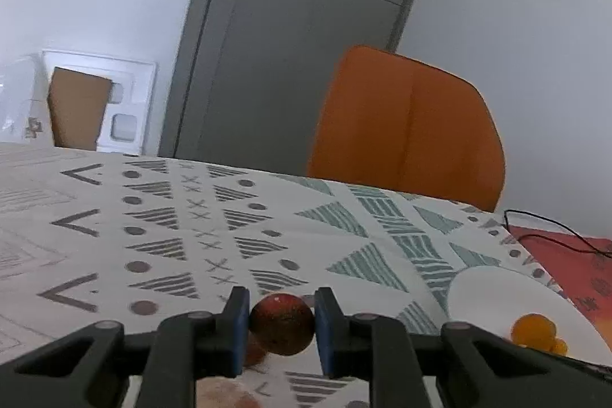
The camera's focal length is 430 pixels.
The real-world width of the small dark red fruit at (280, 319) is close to 1.9 centimeters.
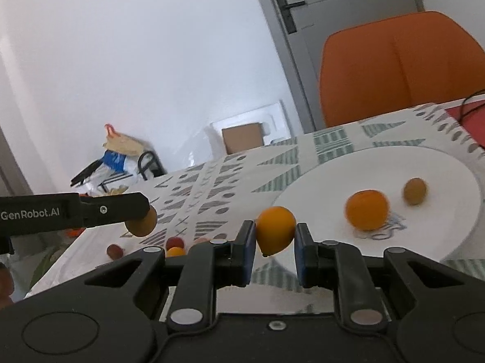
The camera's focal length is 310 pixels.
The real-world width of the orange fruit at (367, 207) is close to 4.2 centimeters.
